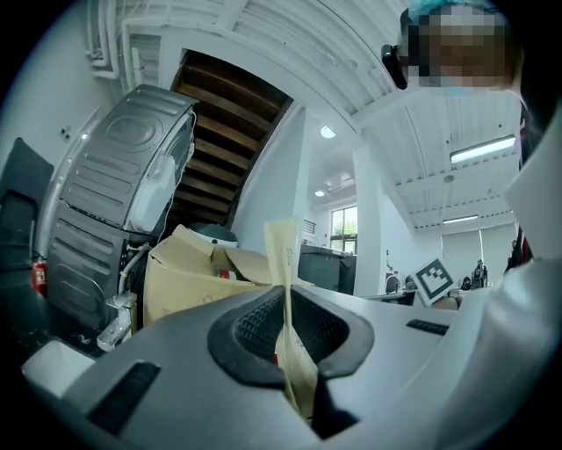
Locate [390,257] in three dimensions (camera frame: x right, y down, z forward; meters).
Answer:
(4.459, 1.455, 4.509)

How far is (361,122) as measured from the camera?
1191 millimetres

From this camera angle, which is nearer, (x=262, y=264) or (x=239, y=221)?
(x=262, y=264)

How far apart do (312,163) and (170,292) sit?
194.42 inches

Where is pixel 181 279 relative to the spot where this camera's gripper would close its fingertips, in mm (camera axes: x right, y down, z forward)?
(-261, 88, 161)

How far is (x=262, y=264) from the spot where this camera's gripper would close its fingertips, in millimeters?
540

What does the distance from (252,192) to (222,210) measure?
0.65 m

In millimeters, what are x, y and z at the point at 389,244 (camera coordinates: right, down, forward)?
(4477, 920, 4640)

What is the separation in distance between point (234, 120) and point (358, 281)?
2.12 metres

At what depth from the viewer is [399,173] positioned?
1967mm

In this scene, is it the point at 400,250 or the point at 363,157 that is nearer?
the point at 363,157

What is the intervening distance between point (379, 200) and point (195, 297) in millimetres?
1565

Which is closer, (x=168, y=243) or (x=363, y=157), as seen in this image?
(x=168, y=243)

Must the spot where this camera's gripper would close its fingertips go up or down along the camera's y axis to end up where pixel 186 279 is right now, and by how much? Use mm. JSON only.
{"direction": "down", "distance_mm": 88}

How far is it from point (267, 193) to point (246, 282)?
39.43 inches

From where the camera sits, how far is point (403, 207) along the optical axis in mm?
2719

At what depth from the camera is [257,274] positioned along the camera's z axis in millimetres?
447

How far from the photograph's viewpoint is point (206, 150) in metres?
1.34

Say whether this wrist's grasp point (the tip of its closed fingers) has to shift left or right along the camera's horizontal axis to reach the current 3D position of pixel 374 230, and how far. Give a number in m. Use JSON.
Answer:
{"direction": "right", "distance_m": 0.867}

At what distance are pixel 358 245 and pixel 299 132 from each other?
4.025 feet

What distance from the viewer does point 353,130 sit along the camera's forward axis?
3.998 feet

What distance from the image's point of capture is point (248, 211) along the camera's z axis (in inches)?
64.02

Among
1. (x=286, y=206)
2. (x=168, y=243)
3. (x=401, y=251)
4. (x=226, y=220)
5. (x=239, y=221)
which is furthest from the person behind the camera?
(x=401, y=251)

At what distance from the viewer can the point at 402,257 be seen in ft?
13.55

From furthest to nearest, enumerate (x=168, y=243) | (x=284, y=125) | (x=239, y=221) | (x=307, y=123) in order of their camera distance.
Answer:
1. (x=239, y=221)
2. (x=284, y=125)
3. (x=307, y=123)
4. (x=168, y=243)

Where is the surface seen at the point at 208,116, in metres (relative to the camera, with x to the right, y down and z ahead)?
(-0.834, -1.203, 1.144)

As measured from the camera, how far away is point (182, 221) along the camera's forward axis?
6.143ft
